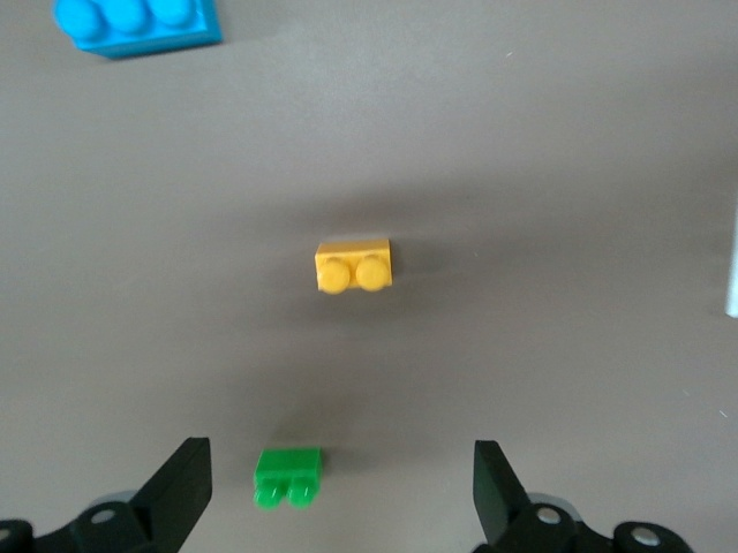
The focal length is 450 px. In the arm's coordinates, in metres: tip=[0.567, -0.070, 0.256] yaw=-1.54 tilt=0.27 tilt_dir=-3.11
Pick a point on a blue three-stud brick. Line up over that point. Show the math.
Blue three-stud brick: at (106, 28)
Going straight down, the gripper lands at: (358, 268)
Error right in the image ≈ -0.170 m
Error up in the image ≈ 0.178 m
Image right, in the arm's axes = (cos(yaw), sin(yaw)) = (cos(-1.54), sin(-1.54)) = (0.031, -1.000)
Image up, in the arm's axes = (-sin(yaw), cos(yaw)) = (1.000, 0.031)
Move = error right × image right + error up × image up = -0.170 × (0.031, -1.000) + 0.178 × (1.000, 0.031) = (0.173, 0.176) m
Target = tip + move = (0.567, -0.070) + (0.173, 0.176) = (0.740, 0.106) m
Distance to move = √(0.173² + 0.176²) = 0.247 m
Already lined up (within 0.02 m)? 0.247 ≥ 0.02, so no
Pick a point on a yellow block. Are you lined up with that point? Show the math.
Yellow block: at (344, 264)
Going straight down, the gripper lands at: (358, 268)
Error right in the image ≈ -0.012 m
Error up in the image ≈ 0.002 m
Image right, in the arm's axes = (cos(yaw), sin(yaw)) = (cos(-1.54), sin(-1.54)) = (0.031, -1.000)
Image up, in the arm's axes = (-sin(yaw), cos(yaw)) = (1.000, 0.031)
Move = error right × image right + error up × image up = -0.012 × (0.031, -1.000) + 0.002 × (1.000, 0.031) = (0.002, 0.012) m
Target = tip + move = (0.567, -0.070) + (0.002, 0.012) = (0.569, -0.058) m
Distance to move = √(0.002² + 0.012²) = 0.012 m
Lined up (within 0.02 m)? 0.012 < 0.02, so yes
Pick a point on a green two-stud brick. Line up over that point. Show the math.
Green two-stud brick: at (288, 472)
Going straight down, the gripper lands at: (358, 268)
Error right in the image ≈ -0.078 m
Error up in the image ≈ -0.219 m
Image right, in the arm's axes = (cos(yaw), sin(yaw)) = (cos(-1.54), sin(-1.54)) = (0.031, -1.000)
Image up, in the arm's axes = (-sin(yaw), cos(yaw)) = (1.000, 0.031)
Move = error right × image right + error up × image up = -0.078 × (0.031, -1.000) + (-0.219) × (1.000, 0.031) = (-0.221, 0.071) m
Target = tip + move = (0.567, -0.070) + (-0.221, 0.071) = (0.346, 0.001) m
Distance to move = √((-0.221)² + 0.071²) = 0.232 m
Already lined up (within 0.02 m)? 0.232 ≥ 0.02, so no
